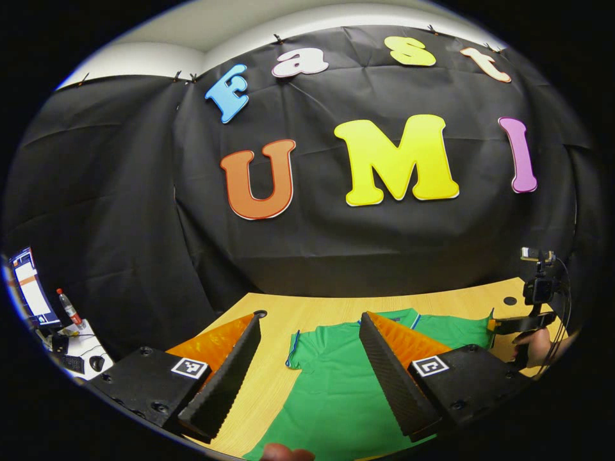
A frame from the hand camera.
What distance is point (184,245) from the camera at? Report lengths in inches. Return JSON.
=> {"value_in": 29.2}
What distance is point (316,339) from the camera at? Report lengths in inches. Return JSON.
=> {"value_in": 17.1}
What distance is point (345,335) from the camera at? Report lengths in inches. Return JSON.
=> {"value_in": 16.7}
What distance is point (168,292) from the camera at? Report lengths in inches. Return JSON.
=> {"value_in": 25.2}
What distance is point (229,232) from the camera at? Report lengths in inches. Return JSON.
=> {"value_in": 28.6}
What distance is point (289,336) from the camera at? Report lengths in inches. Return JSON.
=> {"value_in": 18.0}
